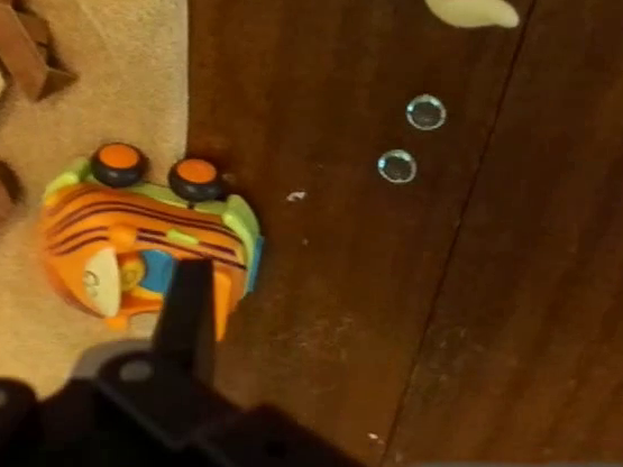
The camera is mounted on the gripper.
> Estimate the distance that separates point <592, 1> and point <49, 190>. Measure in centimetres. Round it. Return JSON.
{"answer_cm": 29}
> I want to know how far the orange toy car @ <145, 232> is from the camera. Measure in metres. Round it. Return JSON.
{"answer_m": 0.42}
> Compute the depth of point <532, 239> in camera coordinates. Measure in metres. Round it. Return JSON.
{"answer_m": 0.44}
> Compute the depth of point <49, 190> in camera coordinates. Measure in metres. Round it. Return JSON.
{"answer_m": 0.44}
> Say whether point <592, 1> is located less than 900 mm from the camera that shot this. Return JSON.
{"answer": true}
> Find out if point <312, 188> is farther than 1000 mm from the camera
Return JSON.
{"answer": false}
